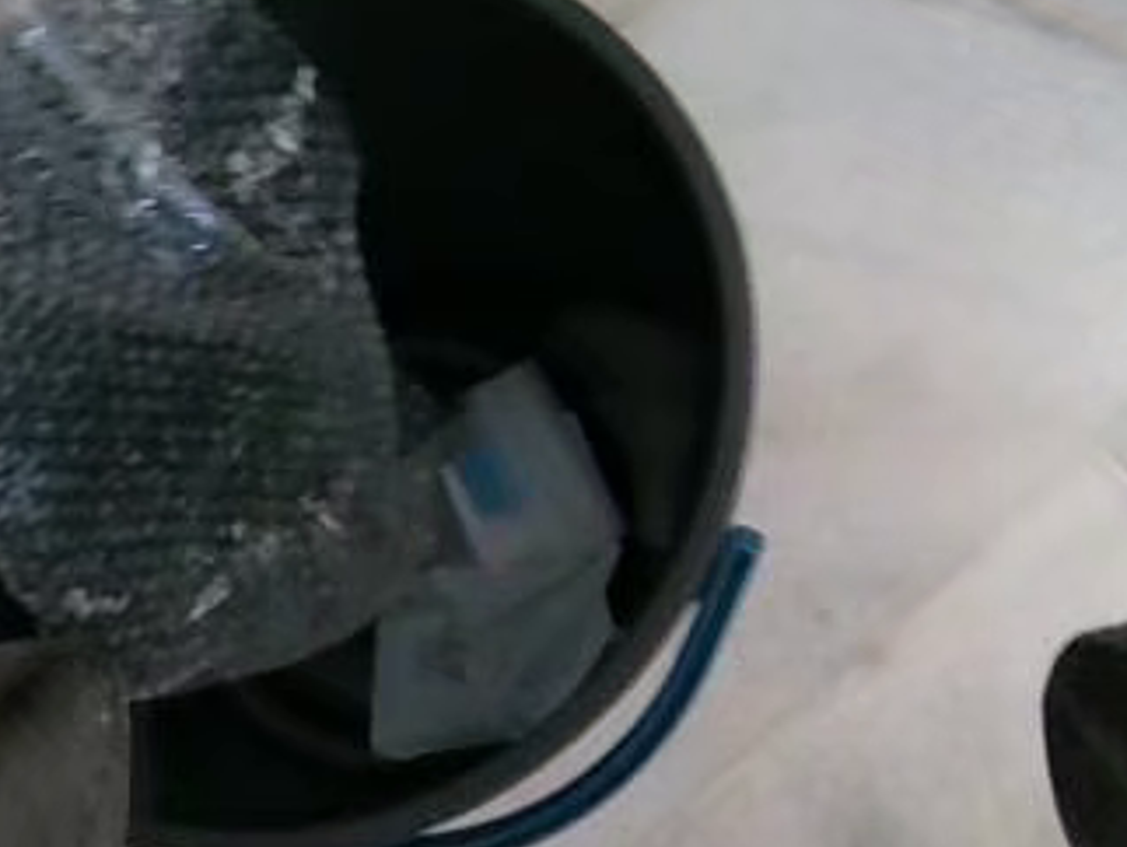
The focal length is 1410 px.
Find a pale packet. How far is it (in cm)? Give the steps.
Pixel: (481, 572)
Opposite edges: (452, 748), (571, 416)
Size in the image = √((571 − 452)² + (748 − 416)²) = 353 px
True size ≈ 15.9 cm
Depth = focal length × true size / size in the image = 1410 × 15.9 / 353 = 63.5 cm
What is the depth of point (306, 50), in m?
0.47
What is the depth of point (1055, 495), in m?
0.63
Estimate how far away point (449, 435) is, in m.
0.65
